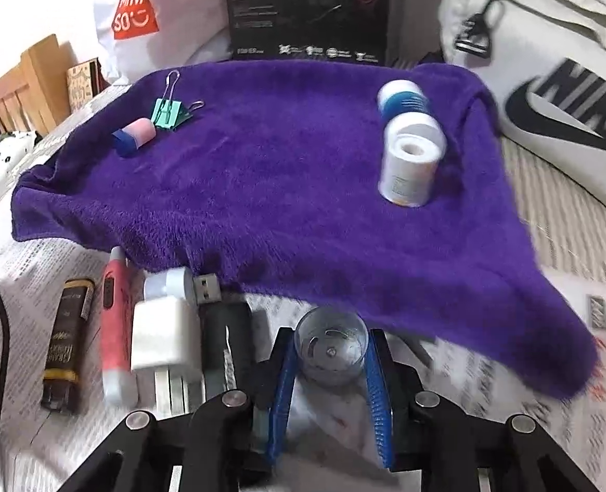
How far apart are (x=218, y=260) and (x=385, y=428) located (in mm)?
93

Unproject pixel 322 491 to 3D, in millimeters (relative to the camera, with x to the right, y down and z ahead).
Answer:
(5, 88, 91)

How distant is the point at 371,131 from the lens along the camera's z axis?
8.81 inches

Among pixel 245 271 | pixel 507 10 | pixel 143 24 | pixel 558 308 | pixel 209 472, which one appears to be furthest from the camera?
pixel 143 24

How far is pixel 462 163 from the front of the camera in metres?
0.188

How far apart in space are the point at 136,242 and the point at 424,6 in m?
0.418

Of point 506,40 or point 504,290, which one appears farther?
point 506,40

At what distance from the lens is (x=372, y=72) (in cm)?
23.9

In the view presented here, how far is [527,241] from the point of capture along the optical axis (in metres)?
0.111

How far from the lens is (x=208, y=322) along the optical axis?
0.130m

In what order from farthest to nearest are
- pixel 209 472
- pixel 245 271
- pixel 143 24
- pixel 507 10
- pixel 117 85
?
pixel 117 85 → pixel 143 24 → pixel 507 10 → pixel 245 271 → pixel 209 472

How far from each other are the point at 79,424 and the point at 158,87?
0.315 meters

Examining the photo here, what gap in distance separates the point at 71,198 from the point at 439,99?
0.895ft

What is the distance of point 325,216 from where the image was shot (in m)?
0.171

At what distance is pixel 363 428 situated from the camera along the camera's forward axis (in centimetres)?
10.5

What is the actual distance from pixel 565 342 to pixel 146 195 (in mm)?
245

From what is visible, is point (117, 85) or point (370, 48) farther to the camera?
point (117, 85)

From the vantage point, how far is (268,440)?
0.216 ft

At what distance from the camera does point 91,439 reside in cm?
10.2

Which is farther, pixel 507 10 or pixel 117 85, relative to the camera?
pixel 117 85

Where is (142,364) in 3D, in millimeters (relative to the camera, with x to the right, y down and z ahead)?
(-61, 43, 103)

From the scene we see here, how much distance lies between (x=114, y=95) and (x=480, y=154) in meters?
0.476

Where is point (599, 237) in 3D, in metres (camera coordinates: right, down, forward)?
(0.206, -0.008, 0.153)
